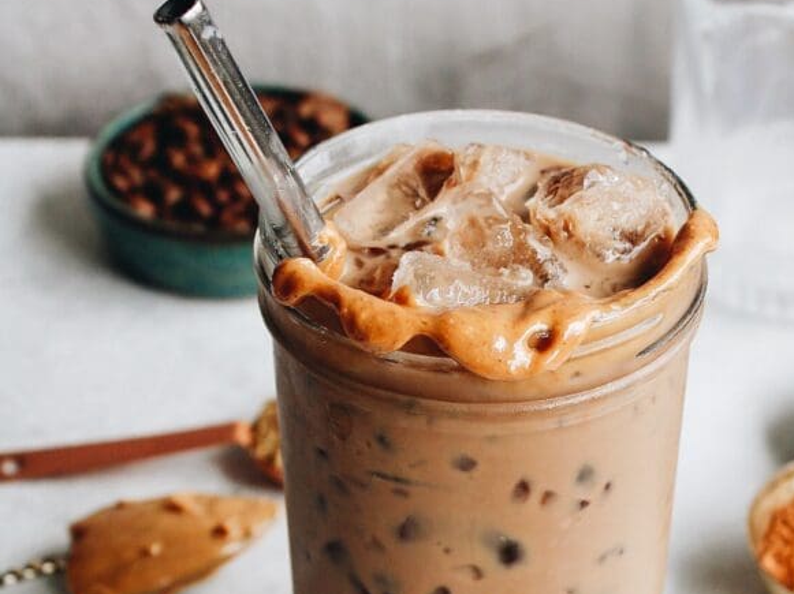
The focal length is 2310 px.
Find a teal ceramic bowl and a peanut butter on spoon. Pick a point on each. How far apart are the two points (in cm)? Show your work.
Teal ceramic bowl: at (171, 239), depth ≈ 66.7 cm
Peanut butter on spoon: at (156, 550), depth ≈ 58.3 cm
Offset in the image plane ≈ 9.0 cm
Depth offset = 66.7 − 58.3 = 8.4 cm
Total distance = √(offset in the image plane² + depth offset²) = √(9.0² + 8.4²) = 12.3 cm
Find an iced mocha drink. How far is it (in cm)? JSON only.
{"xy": [478, 486], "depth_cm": 45.4}
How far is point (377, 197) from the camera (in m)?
0.478
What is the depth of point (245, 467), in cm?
62.6
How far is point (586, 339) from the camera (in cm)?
44.2
